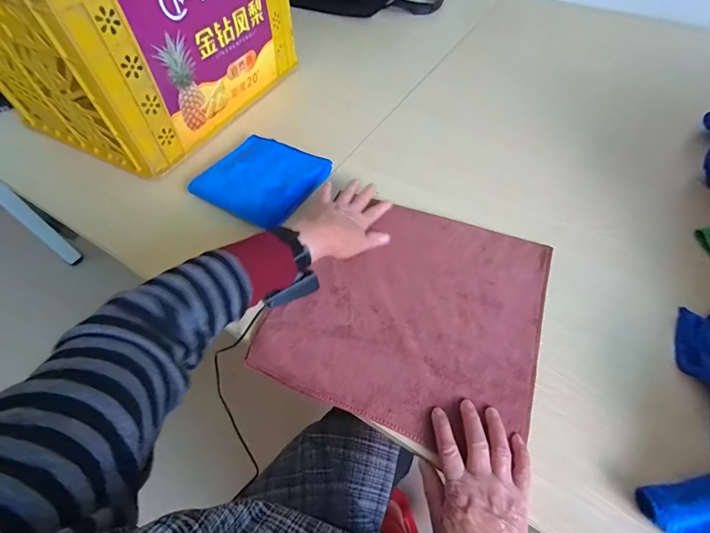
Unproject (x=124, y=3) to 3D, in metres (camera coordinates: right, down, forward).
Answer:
(-0.313, -0.356, 0.515)

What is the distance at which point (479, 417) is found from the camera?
1.269 feet

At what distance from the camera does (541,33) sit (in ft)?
3.395

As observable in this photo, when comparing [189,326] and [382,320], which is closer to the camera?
[189,326]

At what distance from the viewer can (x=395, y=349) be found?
1.467ft

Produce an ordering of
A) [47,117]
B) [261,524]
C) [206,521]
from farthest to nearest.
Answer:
1. [47,117]
2. [261,524]
3. [206,521]

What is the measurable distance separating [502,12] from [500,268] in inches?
37.24

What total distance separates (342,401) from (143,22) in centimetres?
59.1

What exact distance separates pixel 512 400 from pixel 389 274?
212 millimetres

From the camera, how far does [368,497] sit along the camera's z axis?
0.509 m

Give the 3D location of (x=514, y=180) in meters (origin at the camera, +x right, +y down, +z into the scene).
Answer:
(0.320, -0.171, 0.742)

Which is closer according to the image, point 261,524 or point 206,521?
point 206,521

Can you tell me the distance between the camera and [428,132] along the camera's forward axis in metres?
0.784

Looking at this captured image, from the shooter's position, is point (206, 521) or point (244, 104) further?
point (244, 104)

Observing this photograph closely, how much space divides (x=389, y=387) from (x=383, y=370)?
0.84 inches

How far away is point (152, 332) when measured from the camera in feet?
0.950

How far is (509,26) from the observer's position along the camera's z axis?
1.038 metres

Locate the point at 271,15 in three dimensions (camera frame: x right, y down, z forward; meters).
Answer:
(-0.169, -0.510, 0.768)

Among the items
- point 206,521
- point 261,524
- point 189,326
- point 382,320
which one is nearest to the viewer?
point 206,521

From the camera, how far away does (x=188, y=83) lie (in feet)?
2.114

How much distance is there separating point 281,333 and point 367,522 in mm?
272

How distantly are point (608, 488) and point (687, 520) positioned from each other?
2.33 inches

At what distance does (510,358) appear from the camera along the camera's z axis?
0.434 metres
